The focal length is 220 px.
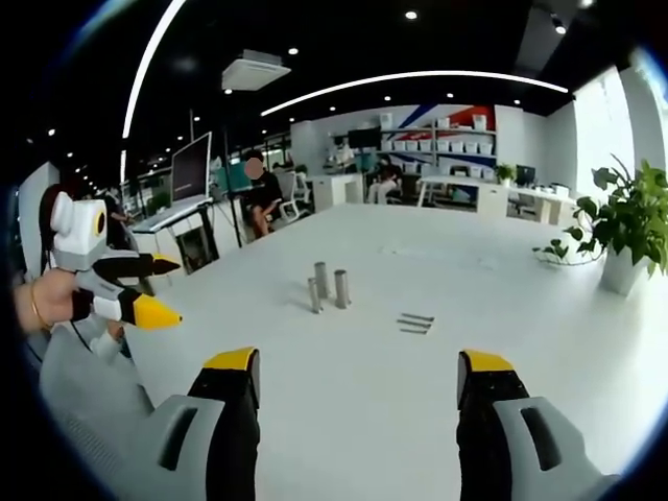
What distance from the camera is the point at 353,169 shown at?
4.564 metres

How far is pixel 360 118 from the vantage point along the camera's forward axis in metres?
5.080

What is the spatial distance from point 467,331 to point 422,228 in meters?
0.509

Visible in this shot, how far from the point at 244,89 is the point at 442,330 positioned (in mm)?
4248

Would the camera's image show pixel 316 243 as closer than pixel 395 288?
No

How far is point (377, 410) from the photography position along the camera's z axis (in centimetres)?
18.8

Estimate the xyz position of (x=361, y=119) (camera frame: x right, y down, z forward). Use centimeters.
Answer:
(34.2, -357.3, 507.9)

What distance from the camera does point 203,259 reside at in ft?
6.689

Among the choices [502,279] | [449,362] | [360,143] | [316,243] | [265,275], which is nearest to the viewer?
[449,362]

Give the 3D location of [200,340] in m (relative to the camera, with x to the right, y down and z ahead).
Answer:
(-0.242, 0.142, 0.281)

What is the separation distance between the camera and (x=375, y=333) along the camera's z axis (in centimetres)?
30.3

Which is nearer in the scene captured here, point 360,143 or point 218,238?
point 218,238

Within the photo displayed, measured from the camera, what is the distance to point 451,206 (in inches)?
170.26

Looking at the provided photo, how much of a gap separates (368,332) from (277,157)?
664.1 cm

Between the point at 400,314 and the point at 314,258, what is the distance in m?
0.293

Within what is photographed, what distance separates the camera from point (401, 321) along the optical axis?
32.0cm

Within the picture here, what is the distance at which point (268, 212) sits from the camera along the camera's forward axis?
2.310 m

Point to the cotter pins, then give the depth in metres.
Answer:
[416, 323], 0.314 metres
